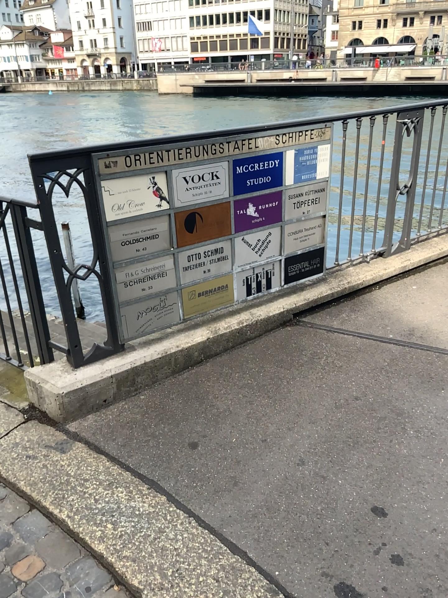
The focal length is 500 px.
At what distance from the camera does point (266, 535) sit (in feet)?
5.62

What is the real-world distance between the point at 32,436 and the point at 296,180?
1881 mm

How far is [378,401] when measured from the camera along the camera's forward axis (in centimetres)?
230

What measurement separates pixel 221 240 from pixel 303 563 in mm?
1558

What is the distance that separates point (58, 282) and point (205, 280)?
2.56 feet

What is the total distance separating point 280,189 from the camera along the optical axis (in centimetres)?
273

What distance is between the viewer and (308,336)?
288cm

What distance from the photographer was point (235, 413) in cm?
232

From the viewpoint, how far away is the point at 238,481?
76.4 inches

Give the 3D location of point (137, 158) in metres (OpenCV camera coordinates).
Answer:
(-0.38, -0.59, 2.22)

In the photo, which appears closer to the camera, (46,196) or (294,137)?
(46,196)

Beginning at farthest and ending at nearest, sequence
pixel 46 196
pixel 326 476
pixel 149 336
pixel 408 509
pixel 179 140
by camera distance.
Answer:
pixel 149 336 → pixel 179 140 → pixel 46 196 → pixel 326 476 → pixel 408 509

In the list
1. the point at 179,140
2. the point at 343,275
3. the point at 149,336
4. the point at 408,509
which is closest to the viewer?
the point at 408,509

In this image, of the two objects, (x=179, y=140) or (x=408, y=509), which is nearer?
(x=408, y=509)

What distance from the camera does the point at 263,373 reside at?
260 cm

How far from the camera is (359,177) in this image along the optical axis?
313cm

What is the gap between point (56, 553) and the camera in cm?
177

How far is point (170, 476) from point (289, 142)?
1771 mm

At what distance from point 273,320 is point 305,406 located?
723 mm

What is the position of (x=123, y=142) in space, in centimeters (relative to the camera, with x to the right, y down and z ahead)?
(-44, -66, 219)

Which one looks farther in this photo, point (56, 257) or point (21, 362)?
point (21, 362)

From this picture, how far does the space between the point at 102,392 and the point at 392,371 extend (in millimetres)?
1440

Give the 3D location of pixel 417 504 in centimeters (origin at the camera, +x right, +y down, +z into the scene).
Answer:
(70, 76, 179)
